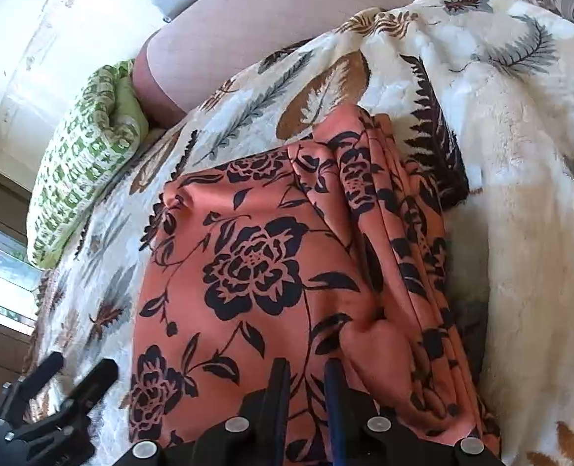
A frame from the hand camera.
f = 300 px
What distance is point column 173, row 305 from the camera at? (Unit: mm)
198 millimeters or so.
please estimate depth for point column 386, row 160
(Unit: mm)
The depth is 193 millimeters.
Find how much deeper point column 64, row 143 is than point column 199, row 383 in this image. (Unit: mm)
by 410 millimeters
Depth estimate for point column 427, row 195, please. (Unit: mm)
Roughly 174 millimeters.
